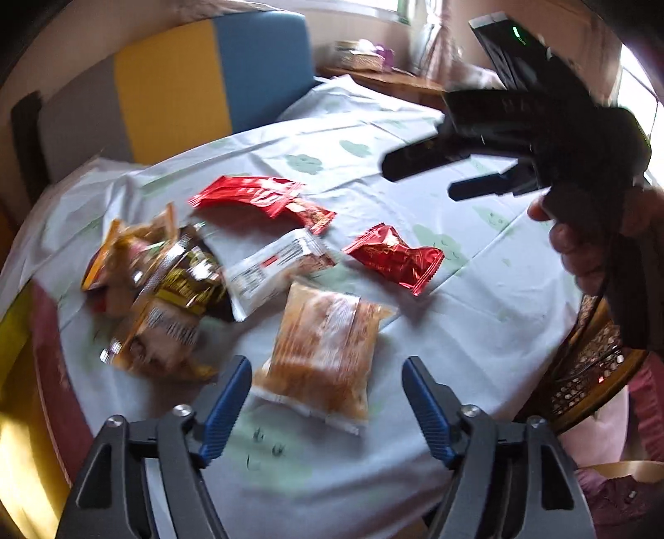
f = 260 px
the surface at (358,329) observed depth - 14.7 centimeters
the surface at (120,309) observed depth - 16.3 centimeters
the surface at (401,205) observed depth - 26.7 centimeters
